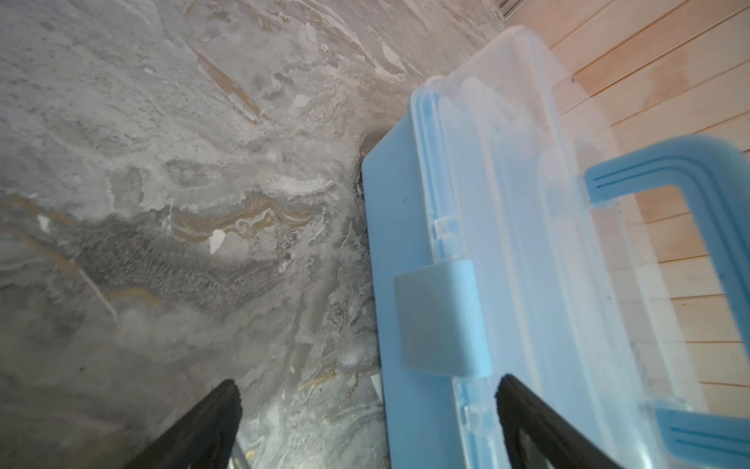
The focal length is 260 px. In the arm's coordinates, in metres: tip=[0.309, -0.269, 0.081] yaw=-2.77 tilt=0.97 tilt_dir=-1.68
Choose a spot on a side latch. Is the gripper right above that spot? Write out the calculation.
Side latch: pixel (438, 317)
Where the gripper would land: (295, 377)
Offset right in the picture ≈ 0.039 m
Offset up in the picture ≈ 0.026 m
Picture right, in the arm's axes = (cos(yaw), sin(yaw)) = (cos(-2.77), sin(-2.77)) = (-0.932, -0.363)
Picture up, in the arm's axes = (-sin(yaw), cos(yaw)) = (0.363, -0.932)
Move = offset right * picture right + offset up * picture up = 0.039 * (-0.932, -0.363) + 0.026 * (0.363, -0.932) = (-0.027, -0.038) m
Target = tip + move = (0.309, -0.269) + (-0.027, -0.038) = (0.282, -0.307) m
Distance to move = sqrt((-0.027)^2 + (-0.038)^2) = 0.047 m
Lined up (within 0.02 m)? 0.047 >= 0.02, so no
